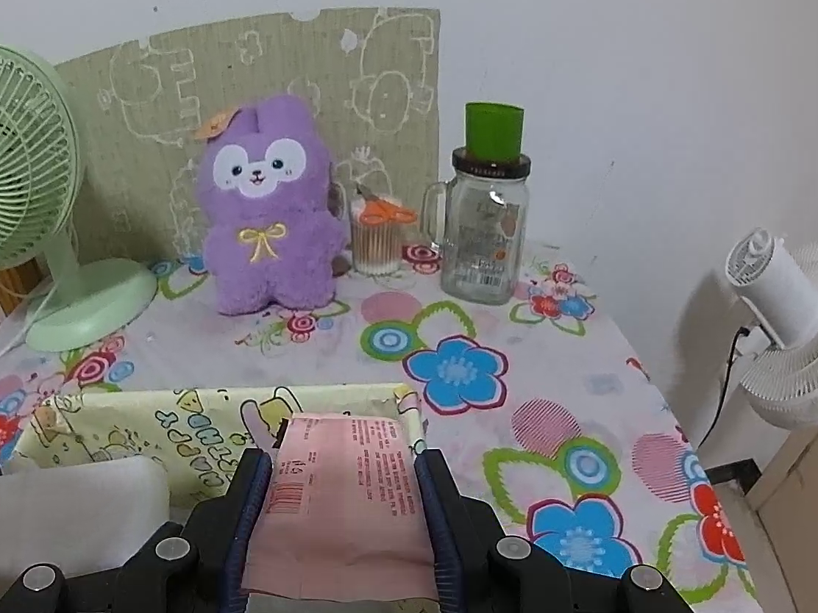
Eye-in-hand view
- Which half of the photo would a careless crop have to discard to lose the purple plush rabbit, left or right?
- Left
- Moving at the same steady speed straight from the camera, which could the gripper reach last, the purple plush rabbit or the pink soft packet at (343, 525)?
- The purple plush rabbit
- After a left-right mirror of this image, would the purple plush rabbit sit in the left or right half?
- Right
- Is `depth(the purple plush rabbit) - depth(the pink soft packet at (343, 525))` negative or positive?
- Positive
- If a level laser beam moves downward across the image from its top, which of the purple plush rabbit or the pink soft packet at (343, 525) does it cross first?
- The purple plush rabbit
